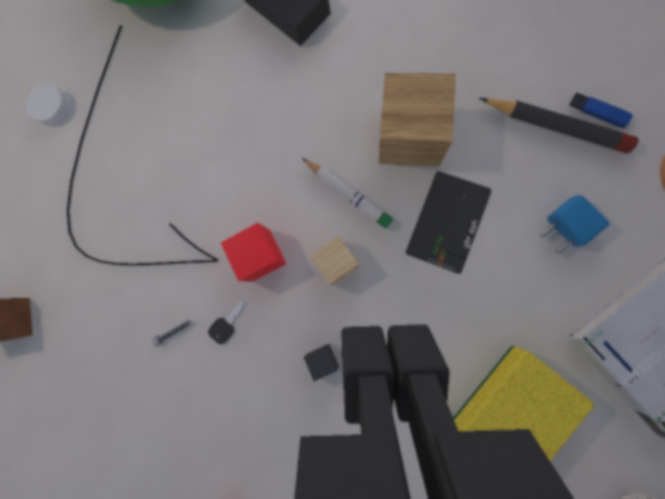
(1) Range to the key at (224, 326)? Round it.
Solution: 13 in
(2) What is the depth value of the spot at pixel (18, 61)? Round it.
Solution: 16 in
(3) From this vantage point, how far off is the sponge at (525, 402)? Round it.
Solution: 11 in
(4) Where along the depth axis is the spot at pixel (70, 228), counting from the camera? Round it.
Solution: 15 in
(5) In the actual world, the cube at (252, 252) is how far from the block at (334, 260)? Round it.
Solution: 3 in
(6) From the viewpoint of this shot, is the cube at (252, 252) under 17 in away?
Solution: yes
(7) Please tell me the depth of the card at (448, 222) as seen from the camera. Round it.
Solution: 13 in
